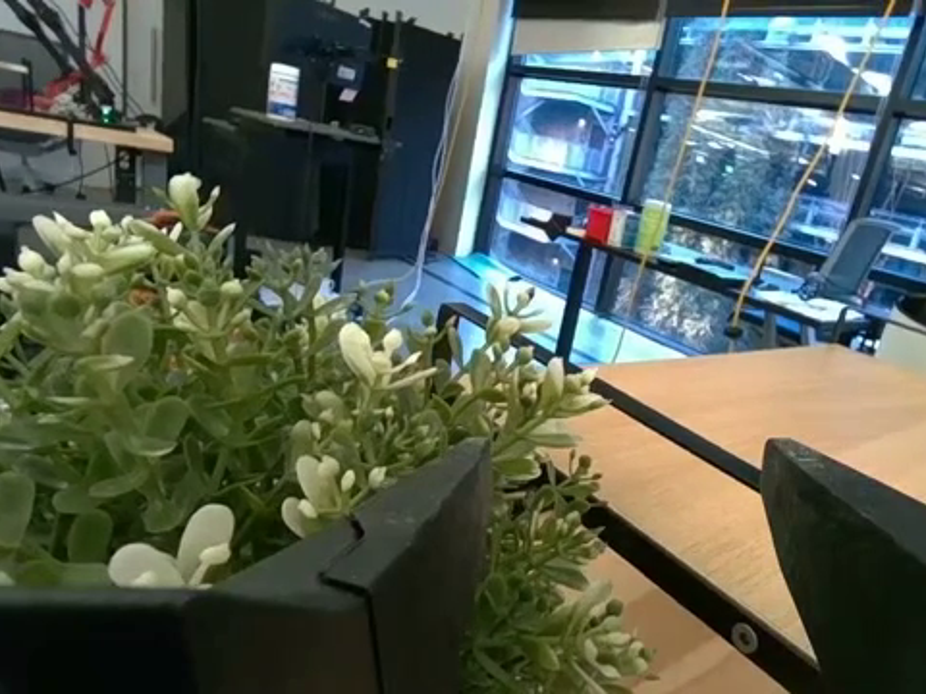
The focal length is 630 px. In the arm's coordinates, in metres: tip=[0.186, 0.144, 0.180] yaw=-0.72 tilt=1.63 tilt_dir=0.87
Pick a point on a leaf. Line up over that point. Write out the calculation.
Leaf: pixel (8, 494)
Where the gripper would land: (555, 653)
Offset right in the picture ≈ -0.095 m
Offset up in the picture ≈ -0.011 m (measured in the arm's xy plane; from this camera angle, the point appears above the landing spot)
Picture right, in the arm's axes = (cos(yaw), sin(yaw)) = (cos(-0.72), sin(-0.72)) = (0.752, -0.659)
Picture up, in the arm's axes = (-sin(yaw), cos(yaw)) = (0.659, 0.752)
Move = offset right × picture right + offset up × picture up = -0.095 × (0.752, -0.659) + (-0.011) × (0.659, 0.752) = (-0.079, 0.054) m
New position = tip + move = (0.186, 0.144) + (-0.079, 0.054) = (0.107, 0.198) m
Length of the move = √((-0.079)² + 0.054²) = 0.096 m
Lined up already (within 0.02 m)? 0.096 ≥ 0.02, so no
